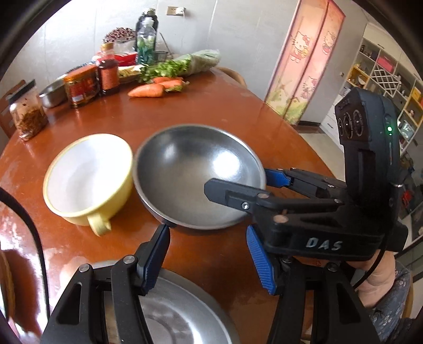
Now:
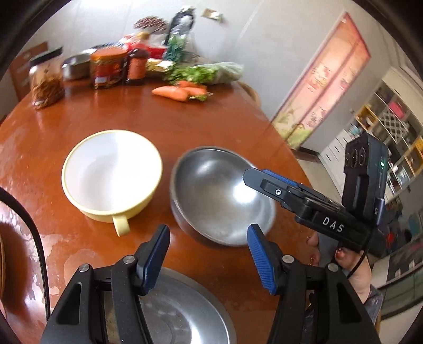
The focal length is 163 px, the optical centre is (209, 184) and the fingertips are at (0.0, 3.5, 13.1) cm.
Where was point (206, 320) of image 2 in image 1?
[205, 321]
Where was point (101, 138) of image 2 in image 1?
[78, 148]
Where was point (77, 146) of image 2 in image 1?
[56, 161]
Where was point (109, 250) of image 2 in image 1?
[98, 254]
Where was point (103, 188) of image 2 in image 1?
[87, 194]
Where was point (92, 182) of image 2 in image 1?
[76, 191]
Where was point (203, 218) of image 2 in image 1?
[184, 206]
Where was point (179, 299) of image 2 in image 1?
[174, 300]
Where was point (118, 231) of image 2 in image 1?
[96, 231]
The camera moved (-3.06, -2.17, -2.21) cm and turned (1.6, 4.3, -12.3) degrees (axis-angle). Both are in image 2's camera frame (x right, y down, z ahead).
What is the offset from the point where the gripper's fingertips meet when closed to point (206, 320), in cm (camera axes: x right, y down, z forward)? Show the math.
In image 1: (205, 321)
Lens distortion: too large to triangulate
Estimated depth ~ 11.2 cm
Right of the camera ~ -0.3 cm
Down from the camera ~ 12.6 cm
Offset = (right, down, depth) - fingertips = (-0.3, 12.6, 11.2) - (0.0, 3.5, 13.1) = (-0.3, 9.1, -1.9) cm
Is that point where the fingertips would close? no
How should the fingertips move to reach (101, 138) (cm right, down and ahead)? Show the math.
In image 1: (78, 148)
Lens distortion: too large to triangulate
Estimated depth ~ 16.6 cm
Right of the camera ~ -13.6 cm
Down from the camera ~ -5.8 cm
Offset = (right, down, depth) - fingertips = (-13.6, -5.8, 16.6) - (0.0, 3.5, 13.1) = (-13.6, -9.3, 3.5) cm
Is that point where the fingertips would close? no
